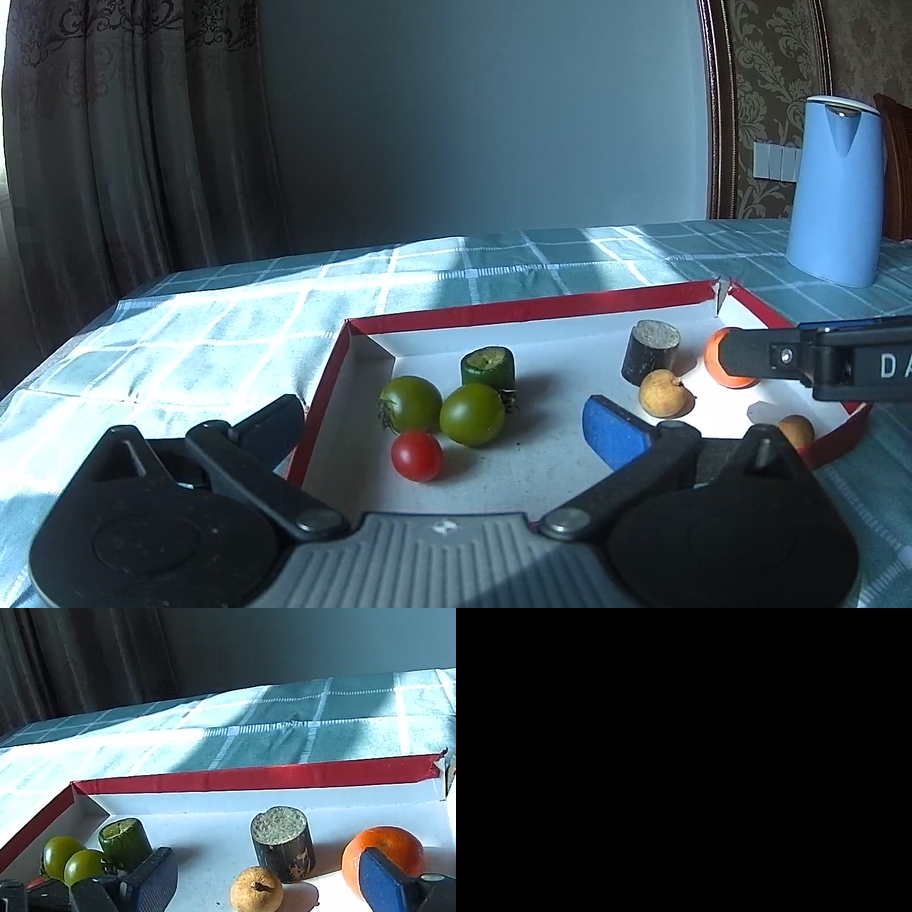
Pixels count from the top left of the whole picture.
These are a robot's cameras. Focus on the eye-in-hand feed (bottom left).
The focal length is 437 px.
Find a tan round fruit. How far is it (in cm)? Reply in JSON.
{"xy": [257, 892], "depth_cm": 21.7}
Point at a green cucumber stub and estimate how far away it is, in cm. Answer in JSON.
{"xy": [124, 839], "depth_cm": 26.8}
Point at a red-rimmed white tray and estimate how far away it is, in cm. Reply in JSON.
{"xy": [251, 778], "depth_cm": 32.0}
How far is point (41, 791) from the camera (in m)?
0.443
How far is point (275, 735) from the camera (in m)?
0.447
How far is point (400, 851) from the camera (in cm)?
20.9
